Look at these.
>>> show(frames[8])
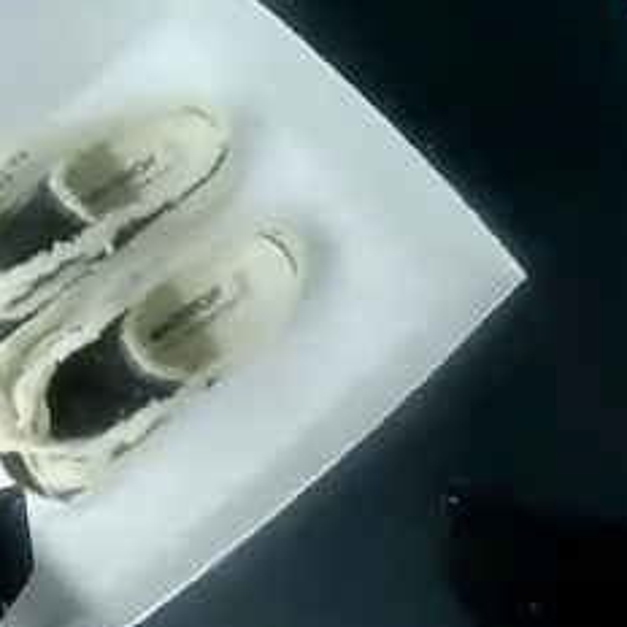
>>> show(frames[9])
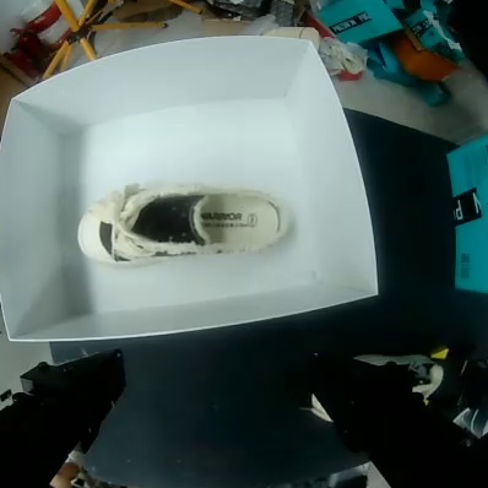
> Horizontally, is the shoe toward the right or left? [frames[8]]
Left.
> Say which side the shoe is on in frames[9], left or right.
Left.
